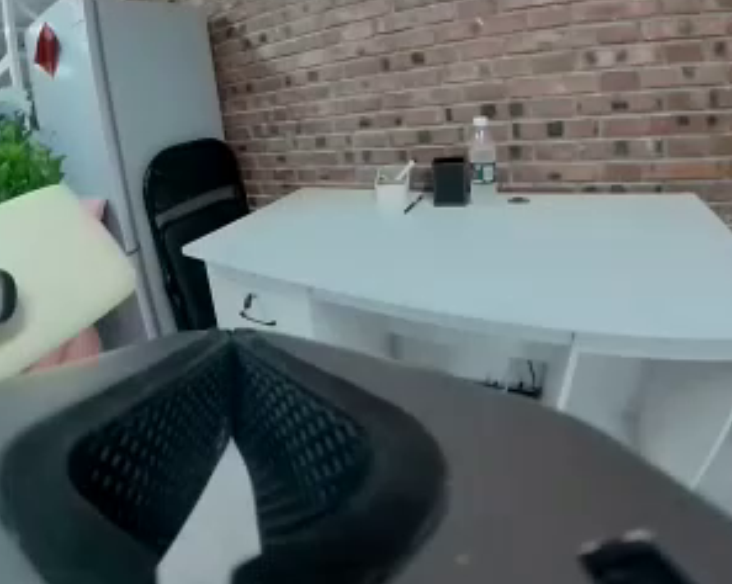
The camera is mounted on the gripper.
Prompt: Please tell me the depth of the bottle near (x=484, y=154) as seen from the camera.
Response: Its depth is about 92.0 cm.

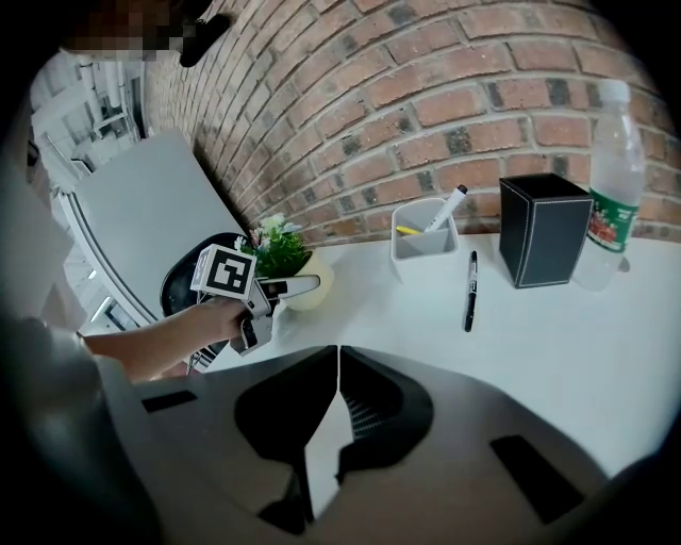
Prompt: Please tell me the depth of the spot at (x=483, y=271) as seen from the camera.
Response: Its depth is about 19.3 cm.

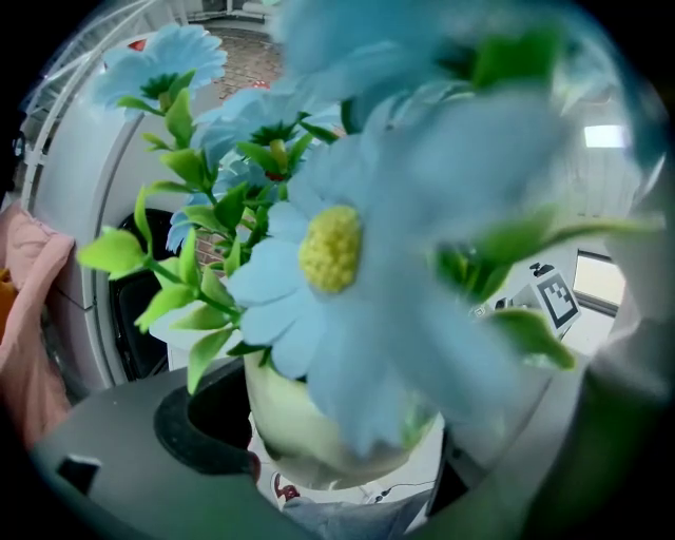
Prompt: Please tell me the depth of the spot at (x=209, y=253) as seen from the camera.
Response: Its depth is about 72.3 cm.

